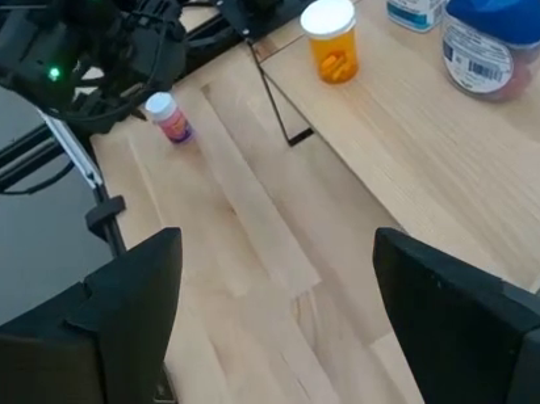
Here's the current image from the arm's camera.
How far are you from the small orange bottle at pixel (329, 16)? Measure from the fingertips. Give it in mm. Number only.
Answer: 293
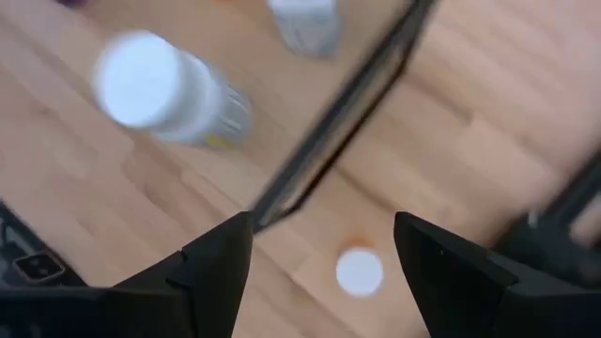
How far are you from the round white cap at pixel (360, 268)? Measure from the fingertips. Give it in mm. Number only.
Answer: 203
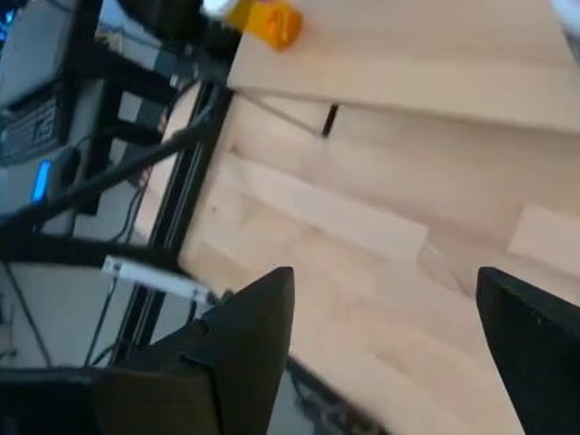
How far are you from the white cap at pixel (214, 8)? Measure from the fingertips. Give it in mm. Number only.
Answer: 277
